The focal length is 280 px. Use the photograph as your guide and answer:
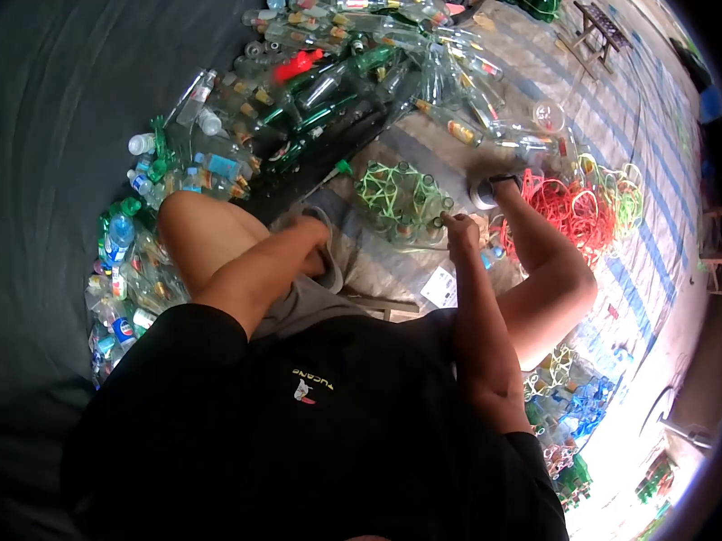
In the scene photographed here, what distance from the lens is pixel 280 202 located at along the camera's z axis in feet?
2.896

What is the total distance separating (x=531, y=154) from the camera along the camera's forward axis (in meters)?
0.777

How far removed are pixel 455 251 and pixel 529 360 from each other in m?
0.252

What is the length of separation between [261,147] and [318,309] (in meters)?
0.712

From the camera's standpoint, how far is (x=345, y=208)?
851mm

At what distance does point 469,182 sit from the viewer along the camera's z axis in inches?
32.51

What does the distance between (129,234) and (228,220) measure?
0.611 m

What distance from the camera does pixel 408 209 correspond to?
70.5cm

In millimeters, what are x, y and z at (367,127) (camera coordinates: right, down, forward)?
(33, -479, 848)

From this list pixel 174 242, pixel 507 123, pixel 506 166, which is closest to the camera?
pixel 174 242

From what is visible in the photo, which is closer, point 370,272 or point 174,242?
point 174,242

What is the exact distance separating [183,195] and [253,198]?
0.543 metres

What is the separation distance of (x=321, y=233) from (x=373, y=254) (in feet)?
0.979

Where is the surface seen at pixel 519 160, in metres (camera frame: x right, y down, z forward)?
(0.562, -0.371, 0.797)

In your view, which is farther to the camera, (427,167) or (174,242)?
(427,167)

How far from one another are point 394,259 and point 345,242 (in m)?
0.156

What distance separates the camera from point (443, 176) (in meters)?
0.833

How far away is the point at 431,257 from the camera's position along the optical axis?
825mm

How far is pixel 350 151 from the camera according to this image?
2.797 ft

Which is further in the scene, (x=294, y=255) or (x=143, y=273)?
(x=143, y=273)

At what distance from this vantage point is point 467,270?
475 mm

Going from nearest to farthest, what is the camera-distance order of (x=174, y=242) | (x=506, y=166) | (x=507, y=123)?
(x=174, y=242) → (x=507, y=123) → (x=506, y=166)

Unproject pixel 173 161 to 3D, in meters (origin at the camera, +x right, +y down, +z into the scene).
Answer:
(-0.605, -0.357, 0.702)
